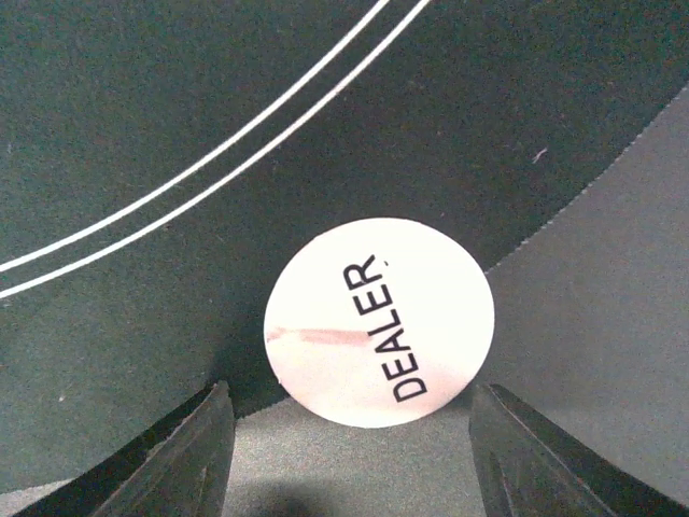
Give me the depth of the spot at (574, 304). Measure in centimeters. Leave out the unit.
9

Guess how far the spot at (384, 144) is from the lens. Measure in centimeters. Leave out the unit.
8

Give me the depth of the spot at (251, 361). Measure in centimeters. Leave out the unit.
9

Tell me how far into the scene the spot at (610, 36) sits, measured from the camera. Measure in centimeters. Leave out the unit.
7

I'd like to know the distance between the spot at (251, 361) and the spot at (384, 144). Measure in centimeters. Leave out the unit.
5

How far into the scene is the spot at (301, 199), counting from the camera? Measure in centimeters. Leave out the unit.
8

